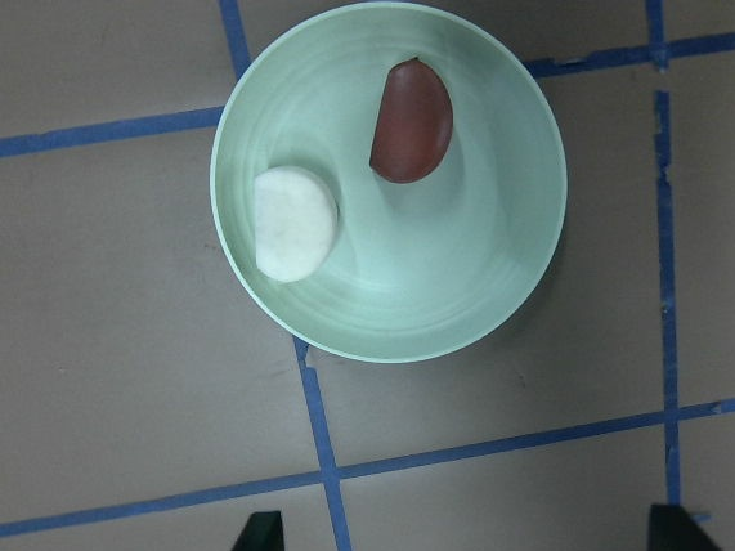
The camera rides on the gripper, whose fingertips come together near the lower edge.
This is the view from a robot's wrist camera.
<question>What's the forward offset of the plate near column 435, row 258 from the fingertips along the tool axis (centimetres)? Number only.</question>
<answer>21.8</answer>
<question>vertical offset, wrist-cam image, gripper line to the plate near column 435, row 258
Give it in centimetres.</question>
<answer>up 6.6</answer>
